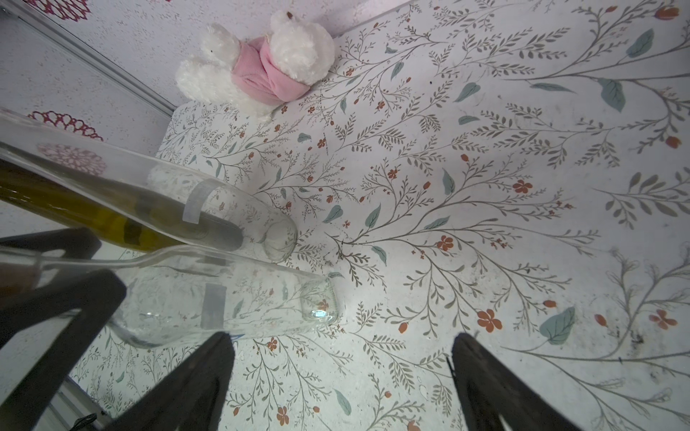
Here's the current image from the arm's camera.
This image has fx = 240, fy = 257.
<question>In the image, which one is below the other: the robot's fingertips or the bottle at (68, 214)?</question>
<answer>The robot's fingertips</answer>
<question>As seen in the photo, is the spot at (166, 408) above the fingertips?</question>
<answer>No</answer>
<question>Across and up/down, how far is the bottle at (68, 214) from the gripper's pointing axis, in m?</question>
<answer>Left by 0.30 m, then down by 0.03 m</answer>
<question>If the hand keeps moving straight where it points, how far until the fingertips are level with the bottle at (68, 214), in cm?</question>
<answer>~16 cm</answer>
